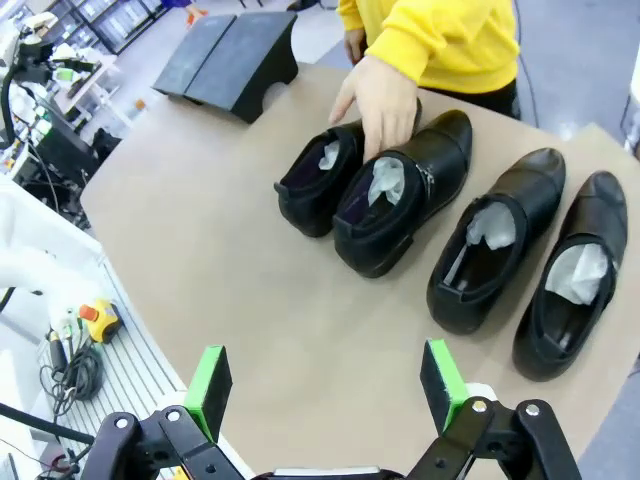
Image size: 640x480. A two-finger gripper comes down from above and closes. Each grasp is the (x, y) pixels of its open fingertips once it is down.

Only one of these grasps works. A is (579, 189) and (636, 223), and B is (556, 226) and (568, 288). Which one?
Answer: B

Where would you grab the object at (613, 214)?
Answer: [[543, 256], [603, 318]]

